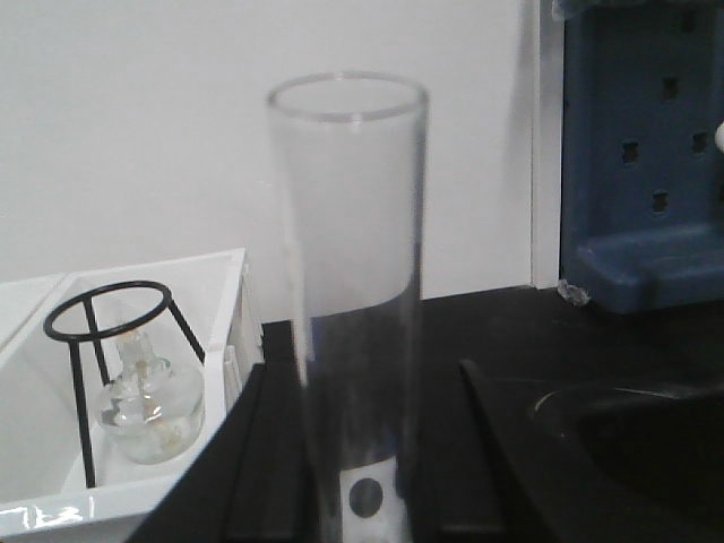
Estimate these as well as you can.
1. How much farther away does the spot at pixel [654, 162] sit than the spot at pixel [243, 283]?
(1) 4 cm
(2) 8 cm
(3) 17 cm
(2) 8 cm
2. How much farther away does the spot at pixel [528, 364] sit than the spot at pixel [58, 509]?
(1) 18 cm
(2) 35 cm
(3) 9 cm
(1) 18 cm
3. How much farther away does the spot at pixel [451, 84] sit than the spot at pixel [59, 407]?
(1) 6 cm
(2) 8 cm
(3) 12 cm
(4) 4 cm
(3) 12 cm
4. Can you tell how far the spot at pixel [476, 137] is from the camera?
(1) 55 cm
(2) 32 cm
(1) 55 cm
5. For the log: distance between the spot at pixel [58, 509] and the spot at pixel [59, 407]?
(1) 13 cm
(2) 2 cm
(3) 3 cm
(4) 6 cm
(1) 13 cm
